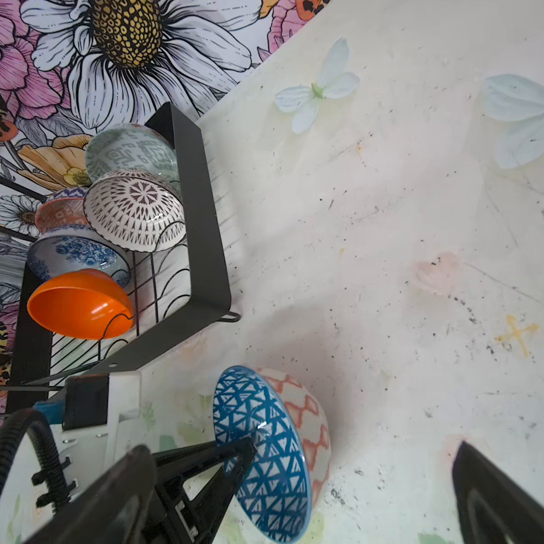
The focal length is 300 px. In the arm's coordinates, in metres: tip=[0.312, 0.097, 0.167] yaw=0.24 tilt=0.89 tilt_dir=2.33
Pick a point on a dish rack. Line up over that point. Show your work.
Dish rack: pixel (178, 289)
Going straight down, the gripper lands at: (418, 413)
Gap right in the picture ~ -0.267 m
Gap up in the picture ~ 0.119 m
Picture right, in the arm's axes = (cos(yaw), sin(yaw)) = (cos(0.24), sin(0.24)) = (0.971, 0.238)
Picture up, in the arm's axes = (-sin(yaw), cos(yaw)) = (-0.238, 0.971)
Move = gap right * picture right + gap up * picture up = -0.267 * (0.971, 0.238) + 0.119 * (-0.238, 0.971) = (-0.288, 0.052) m
Goal = tip + move = (0.312, 0.097) + (-0.288, 0.052) = (0.024, 0.149) m
Distance to move = sqrt((-0.288)**2 + 0.052**2) = 0.293 m
Already lined up (within 0.02 m)? 0.293 >= 0.02, so no
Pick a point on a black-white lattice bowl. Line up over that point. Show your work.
Black-white lattice bowl: pixel (133, 205)
Going straight down, the gripper lands at: (418, 413)
Gap right in the picture ~ -0.332 m
Gap up in the picture ~ 0.229 m
Picture right, in the arm's axes = (cos(yaw), sin(yaw)) = (cos(0.24), sin(0.24)) = (0.971, 0.238)
Picture up, in the arm's axes = (-sin(yaw), cos(yaw)) = (-0.238, 0.971)
Move = gap right * picture right + gap up * picture up = -0.332 * (0.971, 0.238) + 0.229 * (-0.238, 0.971) = (-0.377, 0.143) m
Goal = tip + move = (0.312, 0.097) + (-0.377, 0.143) = (-0.065, 0.240) m
Distance to move = sqrt((-0.377)**2 + 0.143**2) = 0.403 m
Already lined up (within 0.02 m)? 0.403 >= 0.02, so no
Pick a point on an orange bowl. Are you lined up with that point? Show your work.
Orange bowl: pixel (79, 303)
Going straight down, the gripper lands at: (418, 413)
Gap right in the picture ~ -0.402 m
Gap up in the picture ~ 0.110 m
Picture right, in the arm's axes = (cos(yaw), sin(yaw)) = (cos(0.24), sin(0.24)) = (0.971, 0.238)
Picture up, in the arm's axes = (-sin(yaw), cos(yaw)) = (-0.238, 0.971)
Move = gap right * picture right + gap up * picture up = -0.402 * (0.971, 0.238) + 0.110 * (-0.238, 0.971) = (-0.417, 0.011) m
Goal = tip + move = (0.312, 0.097) + (-0.417, 0.011) = (-0.105, 0.108) m
Distance to move = sqrt((-0.417)**2 + 0.011**2) = 0.417 m
Lined up (within 0.02 m)? 0.417 >= 0.02, so no
